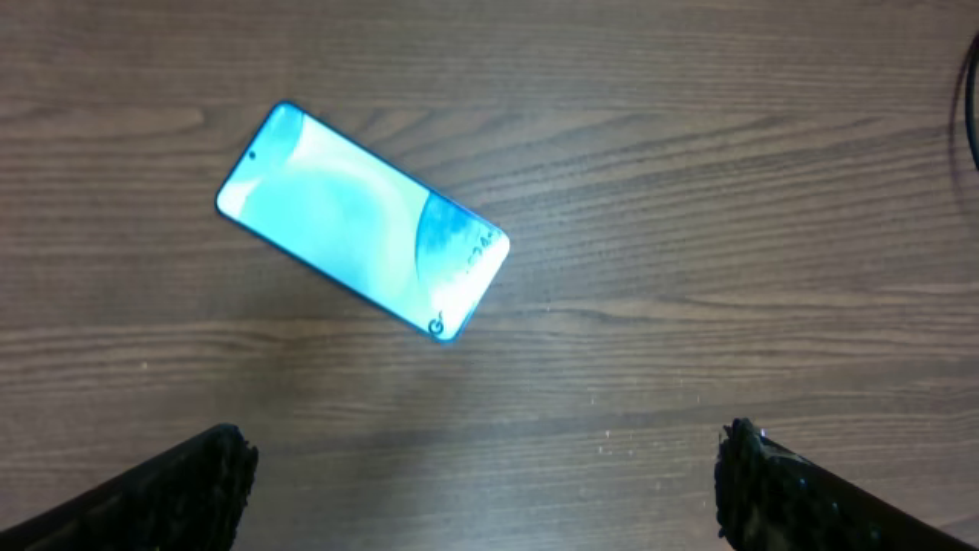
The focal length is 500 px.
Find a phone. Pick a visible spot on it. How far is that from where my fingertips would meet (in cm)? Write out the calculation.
Where the fingertips would meet: pixel (485, 452), depth ≈ 9.5 cm
Phone: pixel (321, 198), depth ≈ 28.2 cm
Ahead = object depth − fingertip depth = 28.2 − 9.5 = 18.7 cm
Right of the fingertips ≈ -9.5 cm
Down from the fingertips ≈ -7.8 cm
Distance = √(ahead² + right² + down²) = √(18.7² + (-9.5)² + (-7.8)²) = 22.4 cm
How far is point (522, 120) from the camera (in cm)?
30.9
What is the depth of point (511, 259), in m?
0.30
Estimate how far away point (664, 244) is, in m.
0.32
